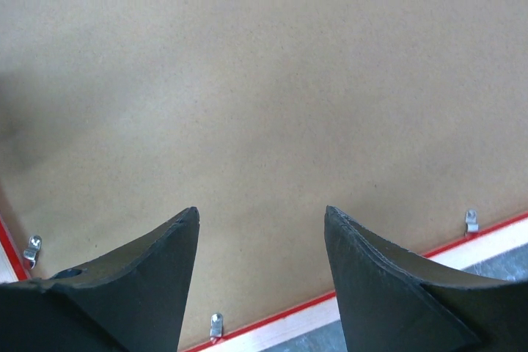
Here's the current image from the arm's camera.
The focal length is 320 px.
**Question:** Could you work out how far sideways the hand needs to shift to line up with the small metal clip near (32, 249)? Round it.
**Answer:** Left: 16 centimetres

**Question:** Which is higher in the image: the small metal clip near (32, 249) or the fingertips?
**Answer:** The fingertips

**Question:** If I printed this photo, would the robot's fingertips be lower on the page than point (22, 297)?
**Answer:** No

